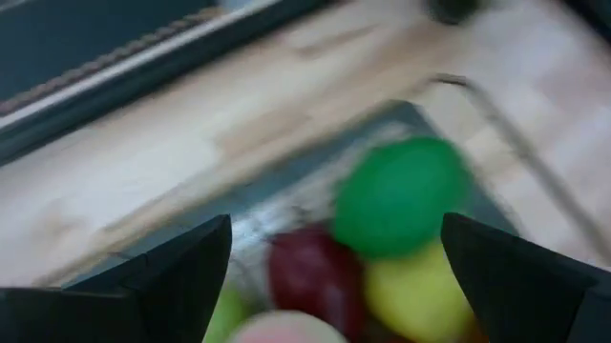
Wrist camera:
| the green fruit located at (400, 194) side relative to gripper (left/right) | Right. |
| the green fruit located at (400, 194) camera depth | 16.6 centimetres. |
